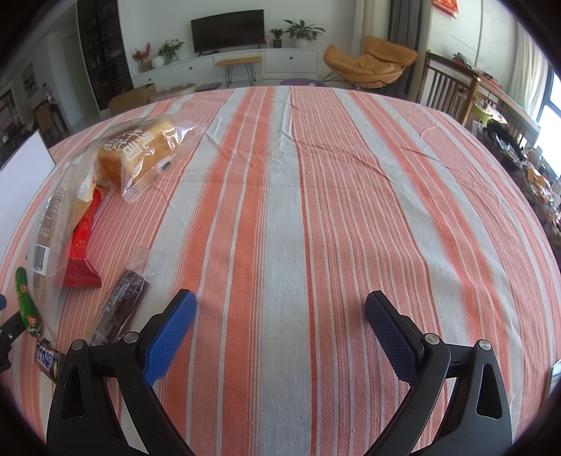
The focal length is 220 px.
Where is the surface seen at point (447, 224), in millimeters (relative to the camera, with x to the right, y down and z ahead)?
(144, -5, 141)

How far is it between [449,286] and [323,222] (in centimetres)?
10.3

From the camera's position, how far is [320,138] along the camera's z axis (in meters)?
0.213

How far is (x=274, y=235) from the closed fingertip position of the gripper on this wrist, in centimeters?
3.5

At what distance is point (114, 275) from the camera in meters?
0.120

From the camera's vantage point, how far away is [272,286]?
0.118 m

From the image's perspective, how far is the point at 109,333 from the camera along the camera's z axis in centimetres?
8.5

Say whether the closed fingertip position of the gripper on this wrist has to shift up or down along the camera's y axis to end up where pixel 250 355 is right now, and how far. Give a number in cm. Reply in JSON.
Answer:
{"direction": "down", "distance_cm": 2.6}

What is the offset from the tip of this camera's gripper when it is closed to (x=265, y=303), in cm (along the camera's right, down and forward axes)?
(-0.8, 0.3, -1.7)

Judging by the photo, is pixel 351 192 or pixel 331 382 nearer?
pixel 331 382

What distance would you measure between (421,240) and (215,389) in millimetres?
163

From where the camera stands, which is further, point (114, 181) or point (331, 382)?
point (114, 181)

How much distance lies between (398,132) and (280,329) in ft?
0.910

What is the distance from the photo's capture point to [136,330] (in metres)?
0.099

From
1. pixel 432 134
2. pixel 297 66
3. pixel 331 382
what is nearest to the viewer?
pixel 331 382

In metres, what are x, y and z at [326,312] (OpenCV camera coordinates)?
(0.027, 0.044, 0.108)

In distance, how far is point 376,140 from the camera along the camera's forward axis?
0.705 ft

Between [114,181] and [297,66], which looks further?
[297,66]

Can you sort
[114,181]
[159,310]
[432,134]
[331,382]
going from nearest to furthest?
1. [331,382]
2. [159,310]
3. [114,181]
4. [432,134]

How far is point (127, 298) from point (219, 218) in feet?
0.277

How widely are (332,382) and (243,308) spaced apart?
0.062m

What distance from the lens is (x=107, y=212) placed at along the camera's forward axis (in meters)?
0.158

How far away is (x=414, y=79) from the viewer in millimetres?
1419

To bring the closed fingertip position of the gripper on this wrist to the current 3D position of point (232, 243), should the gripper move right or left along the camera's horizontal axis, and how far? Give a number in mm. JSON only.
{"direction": "left", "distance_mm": 30}

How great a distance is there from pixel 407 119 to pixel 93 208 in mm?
431

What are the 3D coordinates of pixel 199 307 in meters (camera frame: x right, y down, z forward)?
(-0.044, 0.043, 0.110)

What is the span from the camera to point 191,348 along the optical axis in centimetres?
9.6
